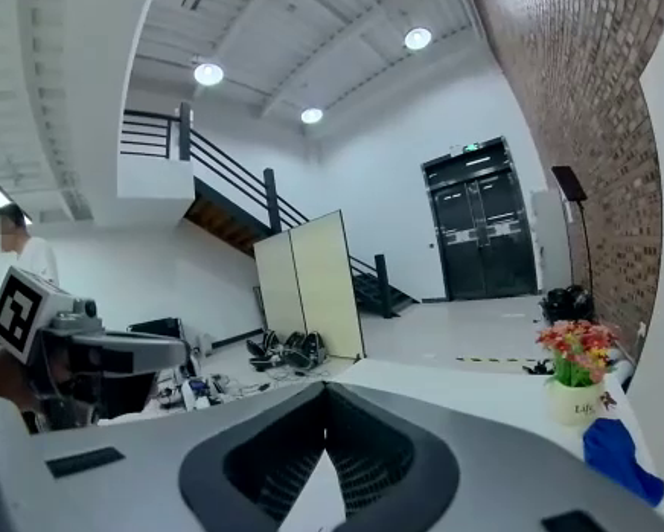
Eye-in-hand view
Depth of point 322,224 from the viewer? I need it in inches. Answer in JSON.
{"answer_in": 110.0}
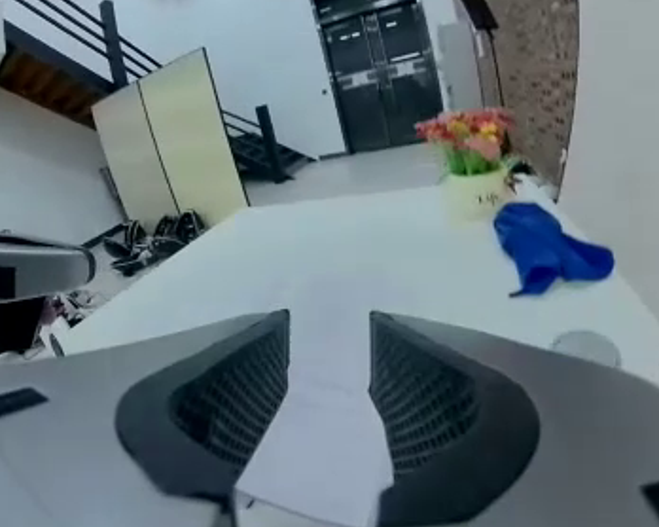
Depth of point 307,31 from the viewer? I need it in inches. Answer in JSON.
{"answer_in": 159.2}
